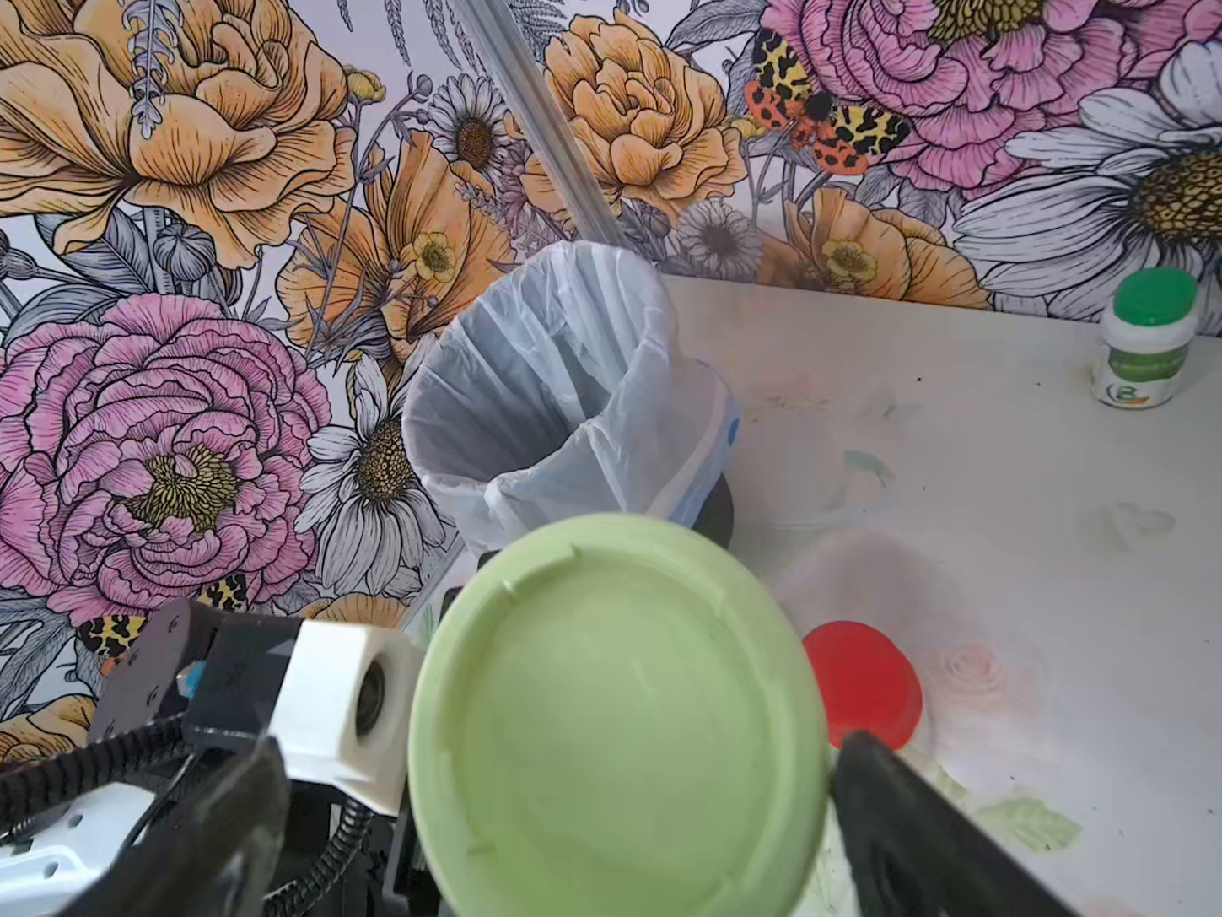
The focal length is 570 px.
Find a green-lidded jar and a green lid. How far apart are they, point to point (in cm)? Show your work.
Green-lidded jar: at (1149, 317), depth ~ 39.5 cm
Green lid: at (621, 729), depth ~ 10.1 cm
Difference in the image plane ~ 42.1 cm
Depth difference = 39.5 - 10.1 = 29.4 cm
Straight-line distance = sqrt(difference in the image plane**2 + depth difference**2) = sqrt(42.1**2 + 29.4**2) = 51.3 cm
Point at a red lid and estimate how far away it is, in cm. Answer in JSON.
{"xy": [869, 682], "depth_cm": 33.8}
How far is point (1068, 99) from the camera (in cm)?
40.3
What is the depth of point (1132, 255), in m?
0.46
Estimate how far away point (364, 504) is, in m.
0.72
